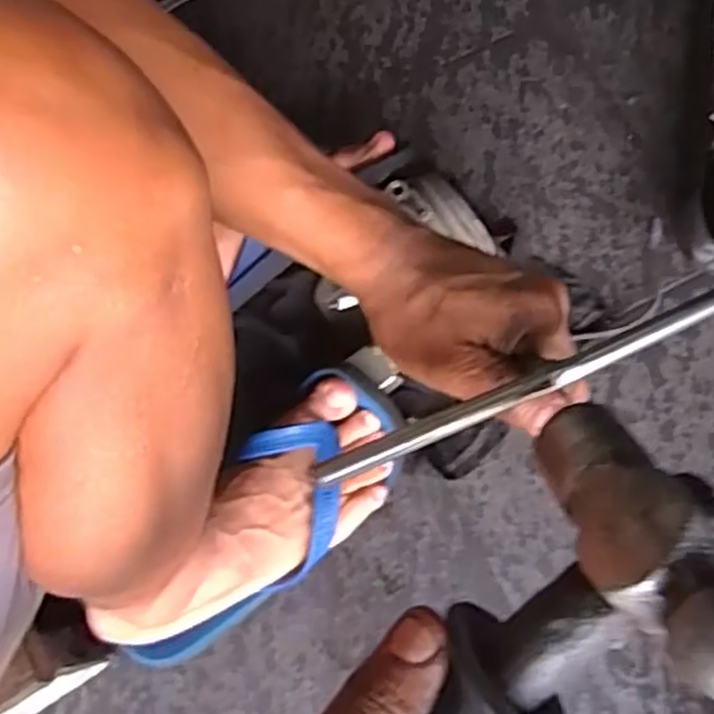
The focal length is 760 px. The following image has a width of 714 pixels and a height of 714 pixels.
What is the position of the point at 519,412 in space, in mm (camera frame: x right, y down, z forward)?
(71, 23, 317)

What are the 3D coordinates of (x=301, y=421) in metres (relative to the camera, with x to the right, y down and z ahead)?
(-0.035, 0.045, 0.575)

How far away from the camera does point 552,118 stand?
0.66m

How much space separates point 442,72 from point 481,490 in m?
0.39

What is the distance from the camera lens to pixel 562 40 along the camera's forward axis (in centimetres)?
68.3

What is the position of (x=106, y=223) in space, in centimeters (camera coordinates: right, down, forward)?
(-6.6, -3.7, 21.7)

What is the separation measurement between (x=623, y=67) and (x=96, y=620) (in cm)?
61.6

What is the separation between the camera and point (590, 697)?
53.9 centimetres

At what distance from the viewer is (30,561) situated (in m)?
0.30

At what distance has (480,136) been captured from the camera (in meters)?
0.67

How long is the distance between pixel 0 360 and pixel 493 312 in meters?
0.18

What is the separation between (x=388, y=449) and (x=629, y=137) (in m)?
0.48

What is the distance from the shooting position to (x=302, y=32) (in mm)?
728

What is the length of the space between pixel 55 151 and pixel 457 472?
1.436ft

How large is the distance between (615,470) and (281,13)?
2.145 ft

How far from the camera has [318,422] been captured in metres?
0.57

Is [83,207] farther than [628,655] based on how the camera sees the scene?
No

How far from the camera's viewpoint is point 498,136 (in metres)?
0.67

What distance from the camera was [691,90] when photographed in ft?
2.13
